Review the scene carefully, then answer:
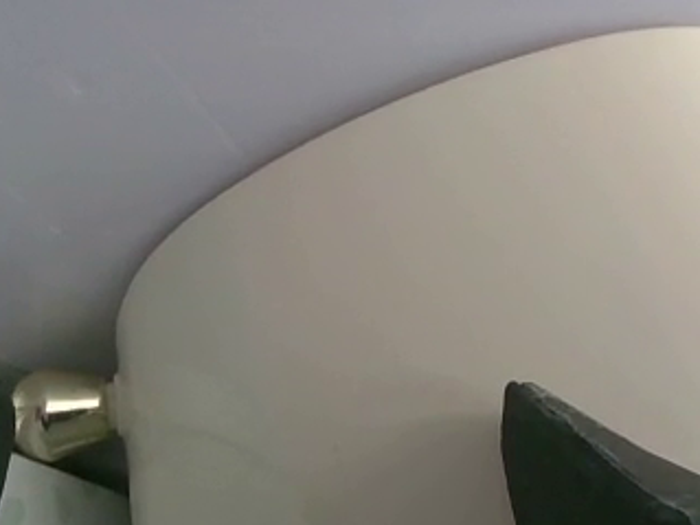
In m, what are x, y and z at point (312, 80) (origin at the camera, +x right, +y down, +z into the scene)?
(-0.008, -0.039, 0.182)

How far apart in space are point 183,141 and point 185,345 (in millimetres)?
46

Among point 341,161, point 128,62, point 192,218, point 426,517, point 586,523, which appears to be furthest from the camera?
point 192,218

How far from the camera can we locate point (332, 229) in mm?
179

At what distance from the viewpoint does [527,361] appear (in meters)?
0.152

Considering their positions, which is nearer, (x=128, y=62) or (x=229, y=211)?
(x=128, y=62)

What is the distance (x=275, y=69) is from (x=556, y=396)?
8.7 cm

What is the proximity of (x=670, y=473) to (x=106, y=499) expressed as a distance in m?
0.197

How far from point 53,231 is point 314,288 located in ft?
0.253

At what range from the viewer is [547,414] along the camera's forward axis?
0.129 metres

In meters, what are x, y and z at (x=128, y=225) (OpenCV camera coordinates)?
(-0.056, -0.009, 0.215)

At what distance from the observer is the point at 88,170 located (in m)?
0.193

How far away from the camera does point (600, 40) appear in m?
0.188

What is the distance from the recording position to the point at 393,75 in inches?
7.32

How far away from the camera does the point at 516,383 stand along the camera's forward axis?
14.6cm

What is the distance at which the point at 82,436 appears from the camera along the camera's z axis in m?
0.234

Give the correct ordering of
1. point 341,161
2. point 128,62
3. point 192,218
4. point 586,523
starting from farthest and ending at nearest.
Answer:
1. point 192,218
2. point 341,161
3. point 128,62
4. point 586,523

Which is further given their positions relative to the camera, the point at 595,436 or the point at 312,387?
the point at 312,387

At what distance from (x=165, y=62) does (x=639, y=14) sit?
10.1 cm

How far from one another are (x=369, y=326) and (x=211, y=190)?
2.58 inches

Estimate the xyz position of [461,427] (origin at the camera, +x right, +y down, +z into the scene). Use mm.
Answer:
(19, 29, 150)

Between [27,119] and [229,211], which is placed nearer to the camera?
[27,119]

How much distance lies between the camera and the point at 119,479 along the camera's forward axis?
26.8cm
